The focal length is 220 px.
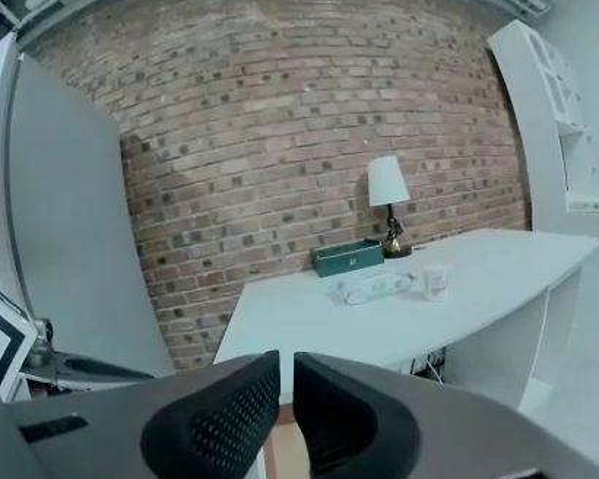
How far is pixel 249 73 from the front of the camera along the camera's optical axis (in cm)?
82.3

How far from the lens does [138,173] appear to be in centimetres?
78.9

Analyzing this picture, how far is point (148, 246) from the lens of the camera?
82.4 centimetres

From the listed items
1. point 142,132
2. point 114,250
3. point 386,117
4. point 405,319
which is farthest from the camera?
point 386,117

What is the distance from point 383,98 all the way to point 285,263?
0.90m

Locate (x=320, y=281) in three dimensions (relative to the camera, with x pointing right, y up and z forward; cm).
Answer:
(7.6, -14.7, 77.5)

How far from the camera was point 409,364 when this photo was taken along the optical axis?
1.039 ft

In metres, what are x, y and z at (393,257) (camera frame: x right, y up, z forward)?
(0.382, -0.074, 0.865)

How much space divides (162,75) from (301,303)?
3.693ft

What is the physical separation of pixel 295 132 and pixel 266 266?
1.908ft

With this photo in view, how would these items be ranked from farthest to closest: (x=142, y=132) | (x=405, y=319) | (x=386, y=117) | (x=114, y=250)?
(x=386, y=117)
(x=142, y=132)
(x=114, y=250)
(x=405, y=319)

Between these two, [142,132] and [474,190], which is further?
[474,190]

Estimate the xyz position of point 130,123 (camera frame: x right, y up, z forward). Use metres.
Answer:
(-0.741, 0.522, 0.759)

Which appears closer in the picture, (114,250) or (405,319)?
(405,319)

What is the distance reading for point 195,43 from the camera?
76.3cm

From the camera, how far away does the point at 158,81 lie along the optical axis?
2.486 ft

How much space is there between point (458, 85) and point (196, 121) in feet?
4.69

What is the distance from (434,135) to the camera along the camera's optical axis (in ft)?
3.23

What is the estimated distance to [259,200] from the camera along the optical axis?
0.88 meters

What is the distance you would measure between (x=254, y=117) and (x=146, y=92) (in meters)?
0.53

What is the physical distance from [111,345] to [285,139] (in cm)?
97.4

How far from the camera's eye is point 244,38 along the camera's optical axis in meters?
0.80
